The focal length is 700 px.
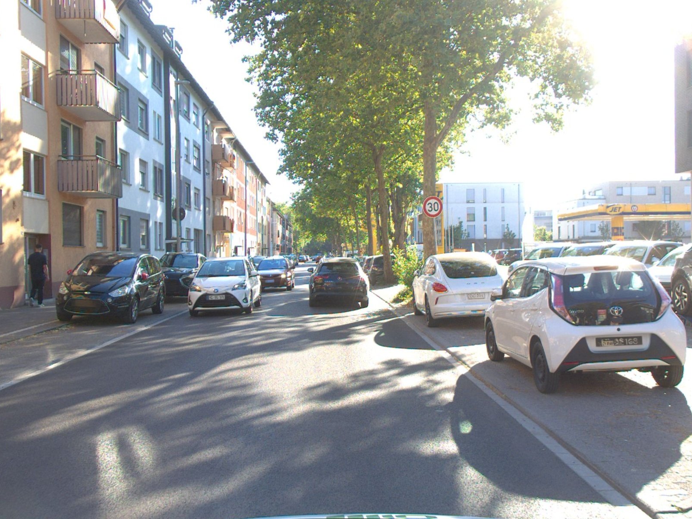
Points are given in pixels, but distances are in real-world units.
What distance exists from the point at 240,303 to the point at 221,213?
4288 centimetres

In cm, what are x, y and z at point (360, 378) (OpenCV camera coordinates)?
(20, 151, 927)

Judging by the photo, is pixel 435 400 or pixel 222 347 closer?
pixel 435 400

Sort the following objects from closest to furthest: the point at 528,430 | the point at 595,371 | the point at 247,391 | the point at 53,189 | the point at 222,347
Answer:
the point at 528,430
the point at 595,371
the point at 247,391
the point at 222,347
the point at 53,189

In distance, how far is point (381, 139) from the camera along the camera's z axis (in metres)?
34.0

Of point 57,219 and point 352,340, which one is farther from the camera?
point 57,219

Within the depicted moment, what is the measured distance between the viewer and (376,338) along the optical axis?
44.7ft

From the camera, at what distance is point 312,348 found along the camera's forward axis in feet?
39.6

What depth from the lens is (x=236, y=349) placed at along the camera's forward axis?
483 inches

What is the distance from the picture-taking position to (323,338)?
13.6 m

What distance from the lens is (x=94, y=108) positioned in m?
23.9

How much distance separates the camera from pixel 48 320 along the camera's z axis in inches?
699

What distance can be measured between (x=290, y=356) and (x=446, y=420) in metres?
4.63

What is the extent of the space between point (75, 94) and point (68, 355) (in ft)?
46.7

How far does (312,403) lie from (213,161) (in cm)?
5014

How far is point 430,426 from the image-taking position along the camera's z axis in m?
6.74

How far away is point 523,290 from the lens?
879cm

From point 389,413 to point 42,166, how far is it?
772 inches

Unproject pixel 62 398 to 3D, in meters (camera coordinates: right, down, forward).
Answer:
(-3.43, 1.61, 8.43)

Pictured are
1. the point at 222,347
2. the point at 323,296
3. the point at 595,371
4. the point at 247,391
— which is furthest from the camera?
the point at 323,296

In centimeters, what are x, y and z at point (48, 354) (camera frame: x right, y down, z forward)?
(-522, 160, 1224)

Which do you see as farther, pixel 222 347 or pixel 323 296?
pixel 323 296

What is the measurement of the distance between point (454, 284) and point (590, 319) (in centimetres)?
664
